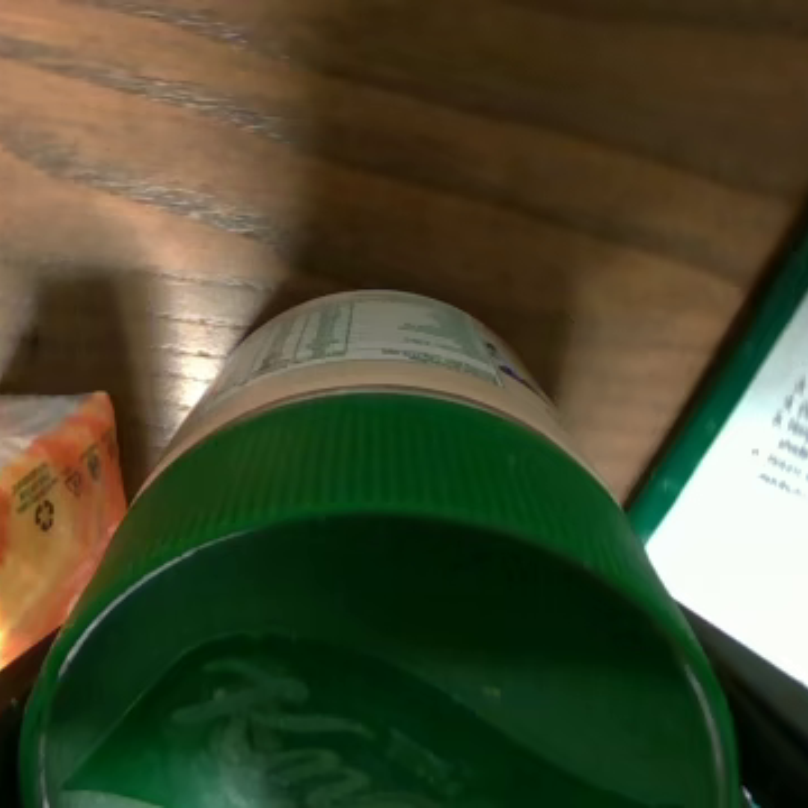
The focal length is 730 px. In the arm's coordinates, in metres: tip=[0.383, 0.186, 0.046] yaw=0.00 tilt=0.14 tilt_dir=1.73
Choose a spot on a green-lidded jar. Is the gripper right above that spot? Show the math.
Green-lidded jar: at (373, 595)
Going straight down, the gripper lands at: (361, 495)
Gap right in the image ≈ 0.002 m
Gap up in the image ≈ 0.028 m (measured in the arm's xy plane; from this camera angle, the point appears below the landing spot)
Image right, in the arm's axes = (cos(yaw), sin(yaw)) = (cos(0.00), sin(0.00)) = (1.000, 0.000)
Image up, in the arm's axes = (-sin(yaw), cos(yaw)) = (0.000, 1.000)
Move = gap right × image right + gap up × image up = 0.002 × (1.000, 0.000) + 0.028 × (0.000, 1.000) = (0.002, 0.028) m
Goal = tip + move = (0.383, 0.186) + (0.002, 0.028) = (0.385, 0.214) m
Distance to move = √(0.002² + 0.028²) = 0.028 m
Lined up (within 0.02 m)? 0.028 ≥ 0.02, so no
